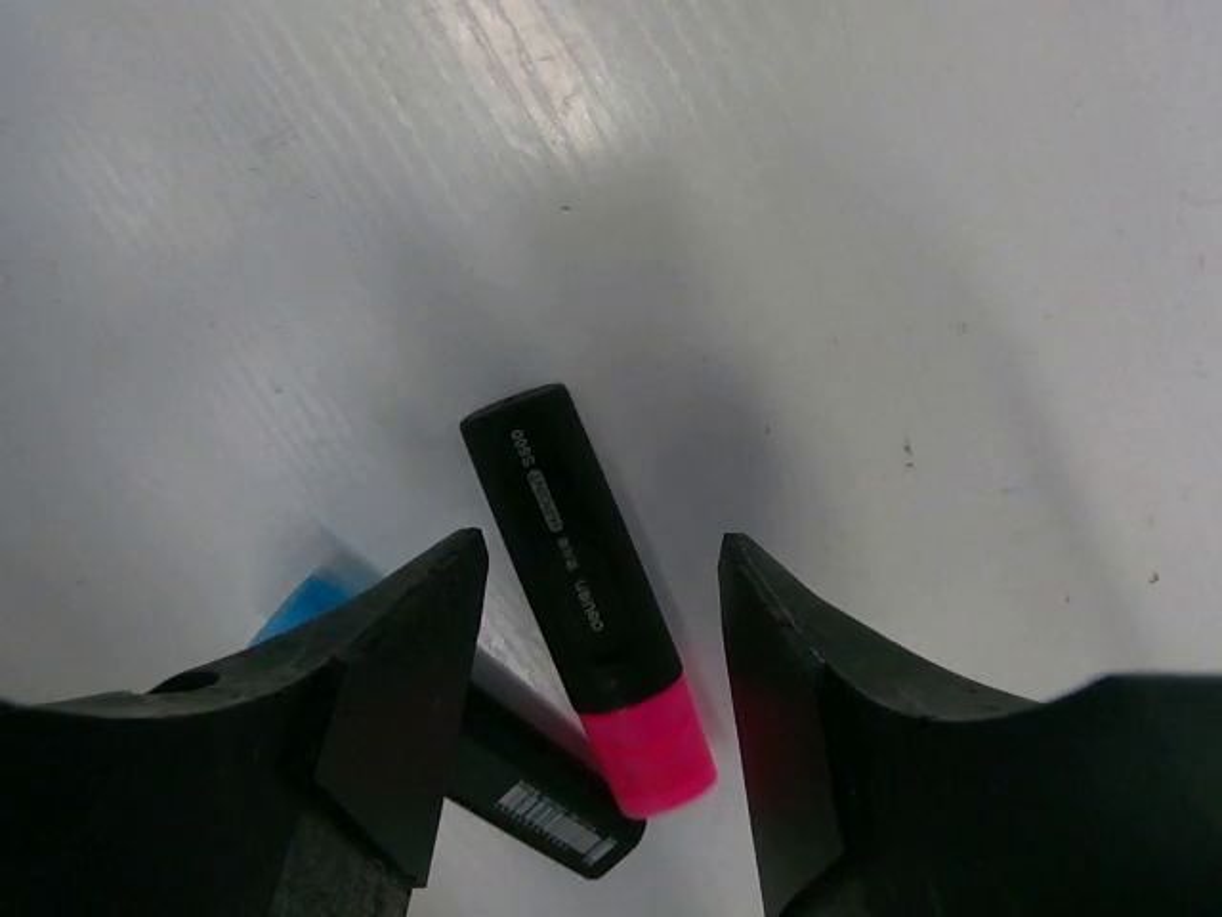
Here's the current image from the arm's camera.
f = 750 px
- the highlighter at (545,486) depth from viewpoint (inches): 6
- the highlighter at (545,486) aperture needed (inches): 1
